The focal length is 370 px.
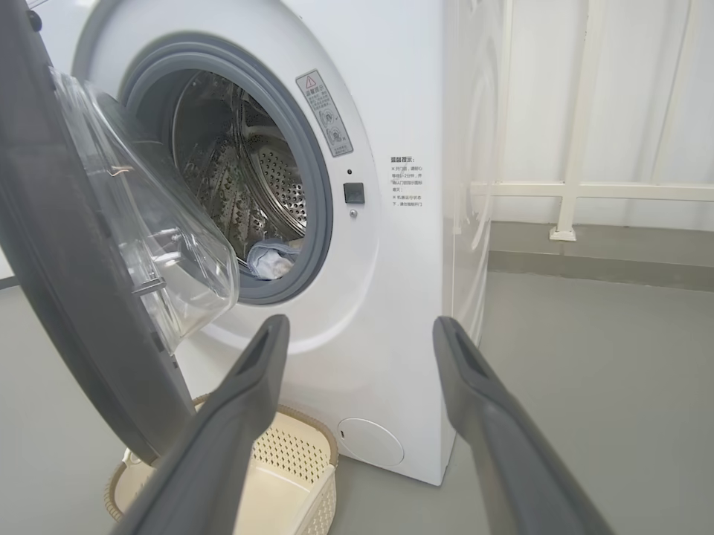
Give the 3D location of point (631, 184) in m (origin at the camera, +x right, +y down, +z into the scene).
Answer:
(0.806, -0.244, 1.097)

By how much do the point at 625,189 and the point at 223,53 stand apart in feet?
3.812

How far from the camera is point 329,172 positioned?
40.6cm

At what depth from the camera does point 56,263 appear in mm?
180

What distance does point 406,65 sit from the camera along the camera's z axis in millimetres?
313

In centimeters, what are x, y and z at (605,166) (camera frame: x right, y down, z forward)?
(75.5, -30.9, 114.2)

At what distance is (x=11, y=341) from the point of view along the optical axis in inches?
44.59

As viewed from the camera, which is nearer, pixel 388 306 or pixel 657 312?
pixel 388 306

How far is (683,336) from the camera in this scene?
0.831 metres

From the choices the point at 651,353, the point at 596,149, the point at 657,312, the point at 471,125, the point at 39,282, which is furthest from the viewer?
the point at 596,149

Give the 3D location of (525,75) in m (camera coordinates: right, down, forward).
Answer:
(0.504, -0.579, 1.148)

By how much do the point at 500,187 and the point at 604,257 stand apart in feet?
1.251

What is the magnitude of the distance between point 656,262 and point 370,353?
0.988 meters

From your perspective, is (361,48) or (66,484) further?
(66,484)

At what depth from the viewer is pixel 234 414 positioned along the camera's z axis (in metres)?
0.074

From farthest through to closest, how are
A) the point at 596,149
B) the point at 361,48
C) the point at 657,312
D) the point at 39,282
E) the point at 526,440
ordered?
the point at 596,149, the point at 657,312, the point at 361,48, the point at 39,282, the point at 526,440

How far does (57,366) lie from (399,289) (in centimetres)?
108.2

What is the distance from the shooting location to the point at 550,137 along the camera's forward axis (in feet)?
3.875

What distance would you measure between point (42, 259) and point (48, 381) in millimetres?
1048

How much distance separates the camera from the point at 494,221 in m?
1.377

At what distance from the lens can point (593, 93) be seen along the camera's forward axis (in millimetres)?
1079

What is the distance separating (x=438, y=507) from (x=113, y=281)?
21.72 inches
